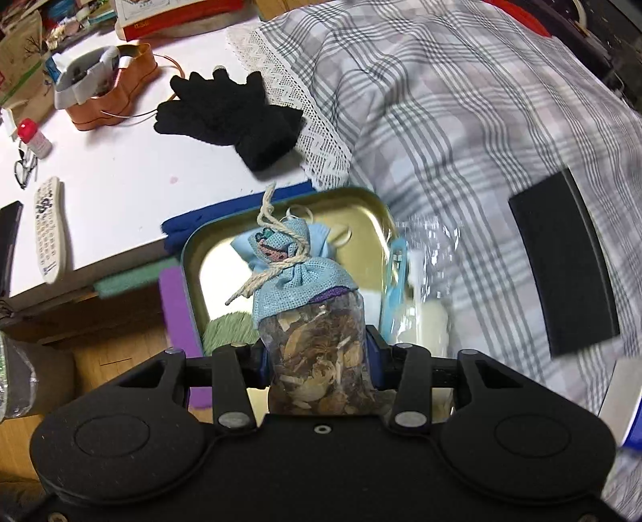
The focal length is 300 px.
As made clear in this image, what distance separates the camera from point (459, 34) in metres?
0.328

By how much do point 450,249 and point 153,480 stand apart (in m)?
0.263

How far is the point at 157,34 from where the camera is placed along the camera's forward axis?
38.8cm

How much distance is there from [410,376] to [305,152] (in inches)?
12.00

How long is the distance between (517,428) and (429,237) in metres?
0.227

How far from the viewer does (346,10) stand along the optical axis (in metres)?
0.335

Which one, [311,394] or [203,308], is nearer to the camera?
[311,394]

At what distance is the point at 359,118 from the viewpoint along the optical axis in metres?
0.296

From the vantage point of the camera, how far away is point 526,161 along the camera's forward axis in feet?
0.885

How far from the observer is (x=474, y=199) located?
0.246 m

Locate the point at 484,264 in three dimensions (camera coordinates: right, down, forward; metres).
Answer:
(0.140, 0.002, 0.235)

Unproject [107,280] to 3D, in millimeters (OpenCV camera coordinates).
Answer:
(-281, 24, 316)

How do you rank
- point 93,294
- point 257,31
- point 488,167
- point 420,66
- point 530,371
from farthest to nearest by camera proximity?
point 257,31 → point 93,294 → point 420,66 → point 488,167 → point 530,371

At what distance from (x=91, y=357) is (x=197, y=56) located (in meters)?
0.636

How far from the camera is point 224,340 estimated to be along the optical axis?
0.216m

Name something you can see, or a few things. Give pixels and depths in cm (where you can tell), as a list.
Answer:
- green knitted ball (228, 327): 22.0 cm
- white table (132, 193): 30.9 cm
- orange tin (108, 96): 29.4 cm
- open tin (361, 200): 29.4 cm
- small bottle (34, 136)
- remote (49, 229)

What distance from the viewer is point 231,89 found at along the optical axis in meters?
0.340

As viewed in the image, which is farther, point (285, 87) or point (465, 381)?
point (285, 87)
